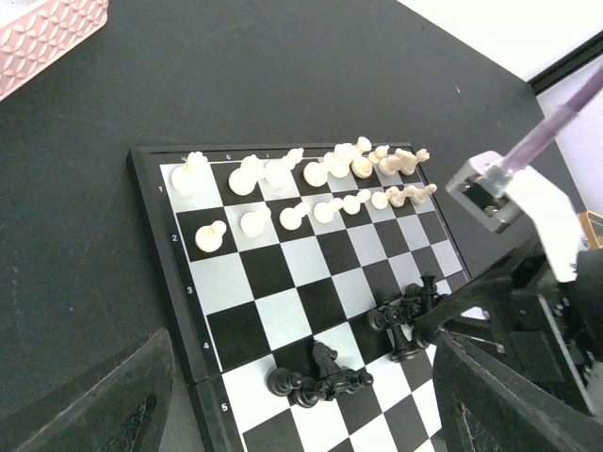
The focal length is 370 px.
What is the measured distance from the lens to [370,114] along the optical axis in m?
0.399

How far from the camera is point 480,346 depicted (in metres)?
0.235

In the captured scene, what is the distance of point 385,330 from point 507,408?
21.4cm

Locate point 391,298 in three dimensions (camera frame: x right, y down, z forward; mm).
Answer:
(69, 54, 287)

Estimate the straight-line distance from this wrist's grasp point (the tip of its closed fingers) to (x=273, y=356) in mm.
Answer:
130

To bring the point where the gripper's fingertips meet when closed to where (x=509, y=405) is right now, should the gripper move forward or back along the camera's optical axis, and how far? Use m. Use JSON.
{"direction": "back", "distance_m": 0.035}

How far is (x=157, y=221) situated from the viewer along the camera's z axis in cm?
21.2

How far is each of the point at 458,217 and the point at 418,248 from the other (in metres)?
0.113

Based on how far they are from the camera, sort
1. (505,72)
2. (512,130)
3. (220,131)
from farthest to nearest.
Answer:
(505,72)
(512,130)
(220,131)

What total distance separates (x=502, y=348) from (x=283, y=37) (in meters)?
0.334

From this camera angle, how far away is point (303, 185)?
11.10 inches

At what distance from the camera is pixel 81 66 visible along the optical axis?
0.788ft

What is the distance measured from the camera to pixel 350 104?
1.269ft

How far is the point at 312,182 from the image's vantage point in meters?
0.284

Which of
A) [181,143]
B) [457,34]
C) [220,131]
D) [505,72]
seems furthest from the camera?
[505,72]

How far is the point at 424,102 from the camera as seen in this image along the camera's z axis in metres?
0.478

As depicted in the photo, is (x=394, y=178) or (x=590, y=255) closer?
(x=590, y=255)

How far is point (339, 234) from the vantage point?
283 millimetres

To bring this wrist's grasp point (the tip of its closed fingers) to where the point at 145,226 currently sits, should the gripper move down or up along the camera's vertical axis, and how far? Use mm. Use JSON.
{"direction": "up", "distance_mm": 34}

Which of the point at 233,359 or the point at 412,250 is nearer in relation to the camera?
the point at 233,359

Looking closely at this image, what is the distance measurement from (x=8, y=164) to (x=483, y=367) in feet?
0.780

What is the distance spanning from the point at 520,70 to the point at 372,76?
0.536 m

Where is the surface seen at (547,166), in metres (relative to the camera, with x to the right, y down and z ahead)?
(0.432, -0.110, 0.645)

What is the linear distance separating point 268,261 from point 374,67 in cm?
31.6

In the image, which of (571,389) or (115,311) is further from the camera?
(115,311)

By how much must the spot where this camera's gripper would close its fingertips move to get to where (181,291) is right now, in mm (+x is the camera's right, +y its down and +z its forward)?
(-68, 2, 108)

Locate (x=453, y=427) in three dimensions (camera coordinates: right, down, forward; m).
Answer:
(0.034, 0.045, 0.083)
